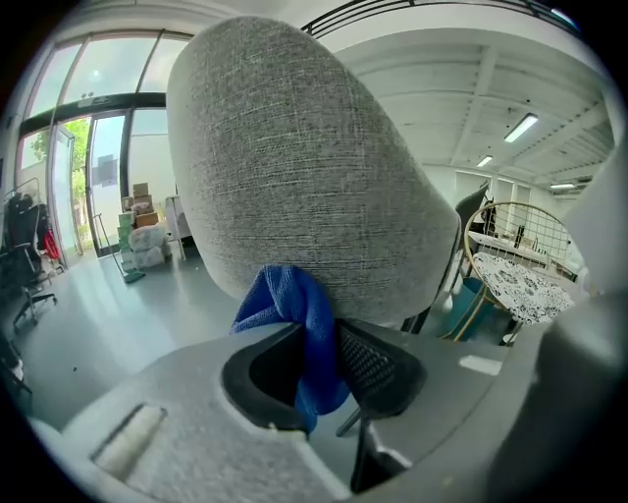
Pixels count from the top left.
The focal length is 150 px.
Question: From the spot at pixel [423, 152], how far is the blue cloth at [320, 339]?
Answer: I'd say 227.2 inches.

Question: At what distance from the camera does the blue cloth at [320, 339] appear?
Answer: I'd say 3.3 inches.

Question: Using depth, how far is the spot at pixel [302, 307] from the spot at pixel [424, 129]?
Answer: Close to 177.8 inches.

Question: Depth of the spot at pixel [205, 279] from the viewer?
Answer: Roughly 44.0 inches from the viewpoint.

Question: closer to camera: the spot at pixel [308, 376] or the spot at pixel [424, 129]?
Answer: The spot at pixel [308, 376] is nearer.

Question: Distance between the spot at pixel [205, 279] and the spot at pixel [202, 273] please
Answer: Roughly 5.1 inches in a straight line.

